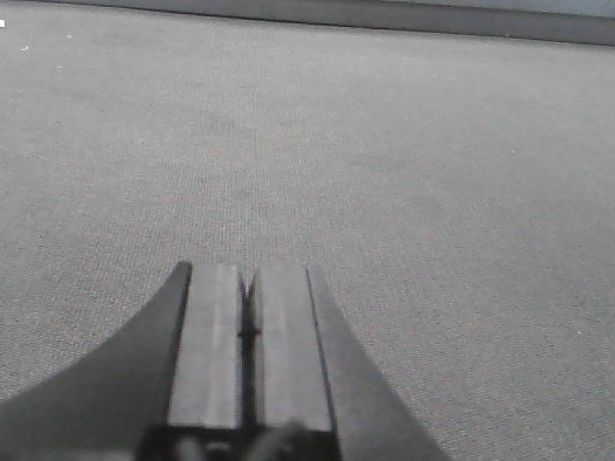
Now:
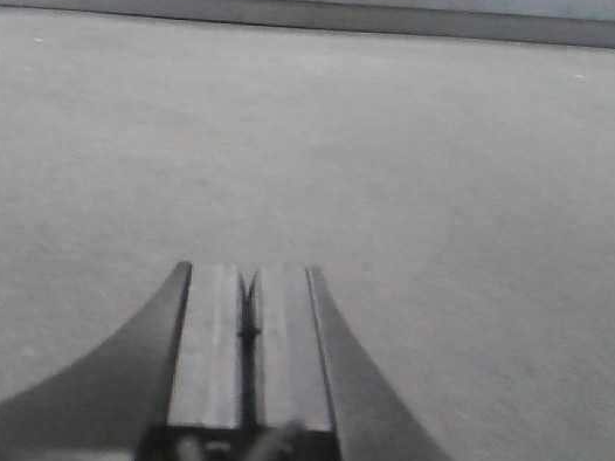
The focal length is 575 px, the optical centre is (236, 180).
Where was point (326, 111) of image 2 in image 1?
[370, 117]
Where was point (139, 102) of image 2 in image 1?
[171, 104]
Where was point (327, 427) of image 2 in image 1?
on the gripper
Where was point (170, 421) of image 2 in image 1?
on the gripper
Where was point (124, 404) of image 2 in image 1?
on the gripper
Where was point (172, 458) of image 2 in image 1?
on the gripper
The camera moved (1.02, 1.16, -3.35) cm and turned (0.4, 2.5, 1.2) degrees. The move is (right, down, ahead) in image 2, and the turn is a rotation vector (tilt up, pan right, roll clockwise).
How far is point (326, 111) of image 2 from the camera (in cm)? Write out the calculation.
Match in image 1: (370, 117)
Lens distortion: small
Without the rotation = (370, 117) rotated by (-0.4, -2.5, -1.2) degrees = (342, 119)
Shift in x = 342 − 326 = 16 px
Pixels from centre = 342 − 236 = 106 px
Depth = (focal length × move right − pixels from centre × move ahead) ÷ shift = (575 × 1.02 − 106 × (-3.35)) ÷ 16 = (586.5 − (-355.1)) ÷ 16 = 941.6 ÷ 16 = 58.9 cm
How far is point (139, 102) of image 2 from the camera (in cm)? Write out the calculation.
Match in image 1: (171, 104)
Lens distortion: small
Without the rotation = (171, 104) rotated by (-0.4, -2.5, -1.2) degrees = (144, 109)
Shift in y = 109 − 102 = 7 px, too small to triangulate
Depth ≈ 56.5 cm
